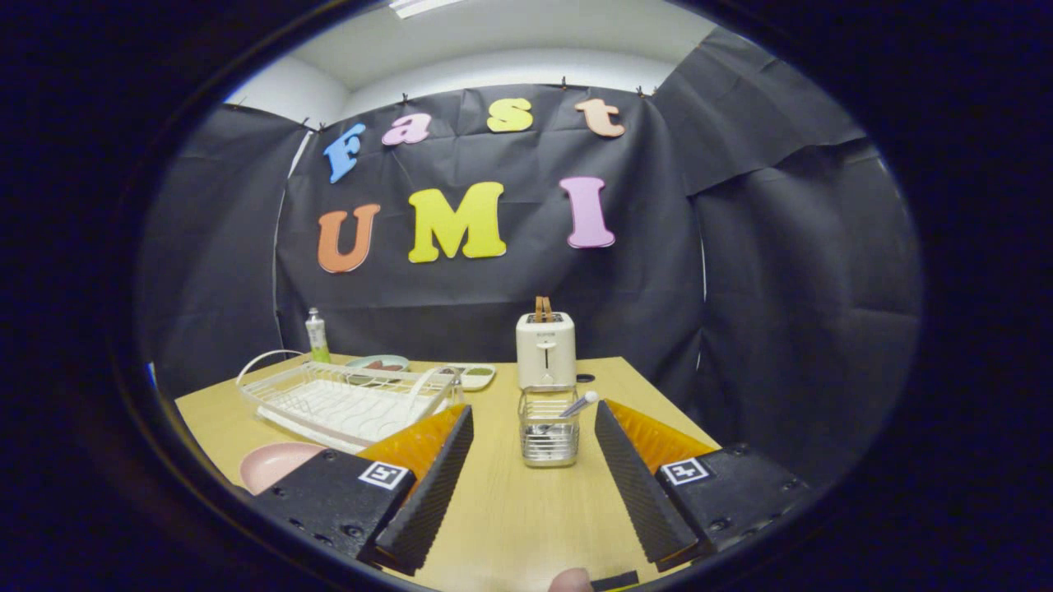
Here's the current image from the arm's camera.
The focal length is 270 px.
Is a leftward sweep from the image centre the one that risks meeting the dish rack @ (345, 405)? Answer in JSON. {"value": "yes"}
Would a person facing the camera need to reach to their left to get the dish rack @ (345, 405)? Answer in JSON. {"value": "no"}
